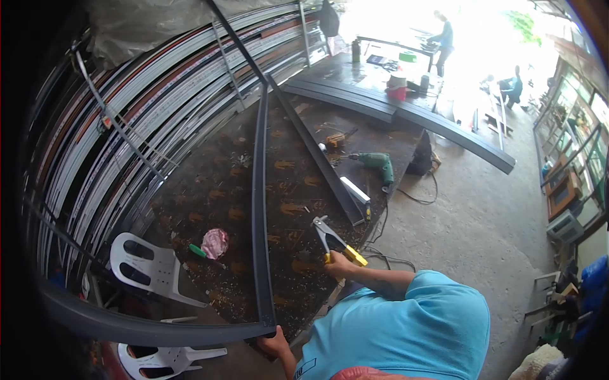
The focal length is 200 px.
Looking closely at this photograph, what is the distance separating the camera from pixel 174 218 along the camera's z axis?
81.9cm

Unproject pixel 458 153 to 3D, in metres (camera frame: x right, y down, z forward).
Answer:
(1.525, -0.379, 1.789)

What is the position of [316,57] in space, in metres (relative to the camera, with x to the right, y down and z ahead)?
(-0.087, -1.779, 2.261)

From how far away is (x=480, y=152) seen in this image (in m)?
0.879

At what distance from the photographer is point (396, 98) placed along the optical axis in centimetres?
108.6

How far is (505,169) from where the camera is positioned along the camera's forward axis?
0.807 metres

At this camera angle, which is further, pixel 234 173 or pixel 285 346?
pixel 234 173

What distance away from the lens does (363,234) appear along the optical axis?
2.337 ft

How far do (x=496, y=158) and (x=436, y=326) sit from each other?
46.92 inches

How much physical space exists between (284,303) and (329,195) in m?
0.469

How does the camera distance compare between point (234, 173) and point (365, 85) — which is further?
point (365, 85)

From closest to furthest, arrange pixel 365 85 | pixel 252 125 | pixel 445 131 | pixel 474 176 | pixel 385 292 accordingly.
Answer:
1. pixel 385 292
2. pixel 445 131
3. pixel 252 125
4. pixel 365 85
5. pixel 474 176

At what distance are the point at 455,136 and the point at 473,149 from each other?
15.0cm

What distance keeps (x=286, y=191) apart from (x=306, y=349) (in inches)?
25.71

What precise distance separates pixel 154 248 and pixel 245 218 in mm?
1091

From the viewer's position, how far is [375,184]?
0.822 metres

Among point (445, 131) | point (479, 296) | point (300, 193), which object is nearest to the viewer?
point (479, 296)

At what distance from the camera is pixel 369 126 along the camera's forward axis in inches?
41.59

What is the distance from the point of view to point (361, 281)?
1.548ft

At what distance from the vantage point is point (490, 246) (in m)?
1.226

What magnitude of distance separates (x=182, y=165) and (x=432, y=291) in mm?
1503

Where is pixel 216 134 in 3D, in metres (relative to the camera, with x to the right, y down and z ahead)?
(-0.750, -0.371, 1.214)
